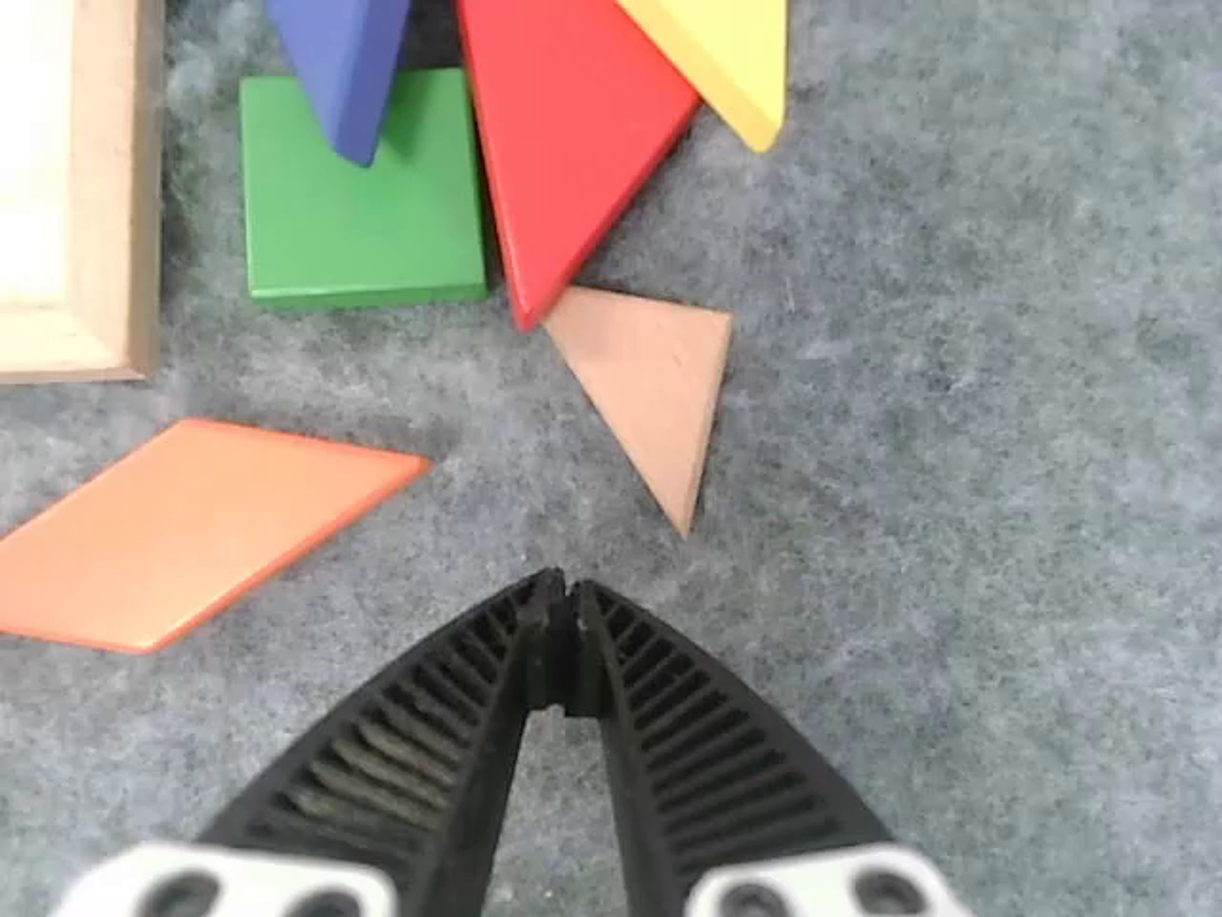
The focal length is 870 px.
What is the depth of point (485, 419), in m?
0.13
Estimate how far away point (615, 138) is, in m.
0.13
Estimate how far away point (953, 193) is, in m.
0.14
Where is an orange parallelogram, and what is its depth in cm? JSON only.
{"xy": [182, 526], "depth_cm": 12.2}
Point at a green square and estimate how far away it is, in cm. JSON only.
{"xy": [365, 191], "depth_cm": 12.6}
